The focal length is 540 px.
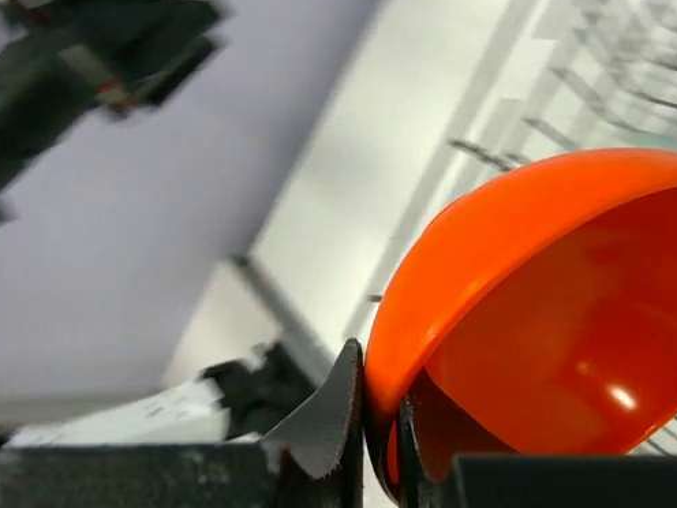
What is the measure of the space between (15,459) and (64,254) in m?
0.788

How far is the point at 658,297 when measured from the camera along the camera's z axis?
0.500 feet

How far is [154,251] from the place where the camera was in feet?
2.691

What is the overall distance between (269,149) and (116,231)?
244mm

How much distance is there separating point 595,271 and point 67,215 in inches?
27.75

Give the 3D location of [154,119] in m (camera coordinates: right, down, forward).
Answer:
(-0.231, -0.170, 0.709)

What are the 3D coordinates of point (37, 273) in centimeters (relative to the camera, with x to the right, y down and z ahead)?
(-39.4, 2.7, 74.0)

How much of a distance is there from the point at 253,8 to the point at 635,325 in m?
0.657

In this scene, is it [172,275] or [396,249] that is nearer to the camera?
[396,249]

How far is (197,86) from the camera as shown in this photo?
2.339 feet

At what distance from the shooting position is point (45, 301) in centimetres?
76.8

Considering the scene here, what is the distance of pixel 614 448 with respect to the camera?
15.5 centimetres

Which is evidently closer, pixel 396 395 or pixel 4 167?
pixel 396 395

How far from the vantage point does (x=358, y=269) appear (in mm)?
711

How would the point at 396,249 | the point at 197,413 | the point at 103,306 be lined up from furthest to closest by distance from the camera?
the point at 103,306 → the point at 396,249 → the point at 197,413

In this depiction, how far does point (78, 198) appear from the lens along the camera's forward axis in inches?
28.15

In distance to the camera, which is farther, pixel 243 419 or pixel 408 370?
pixel 243 419

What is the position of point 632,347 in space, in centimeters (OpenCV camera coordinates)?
(9.2, 2.9, 15.9)

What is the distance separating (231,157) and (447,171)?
1.082 feet

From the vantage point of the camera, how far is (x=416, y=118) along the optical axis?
0.680 meters

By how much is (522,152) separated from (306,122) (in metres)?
0.373

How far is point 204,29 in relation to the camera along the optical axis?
13.28 inches

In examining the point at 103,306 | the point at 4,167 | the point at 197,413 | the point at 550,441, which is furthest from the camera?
the point at 103,306
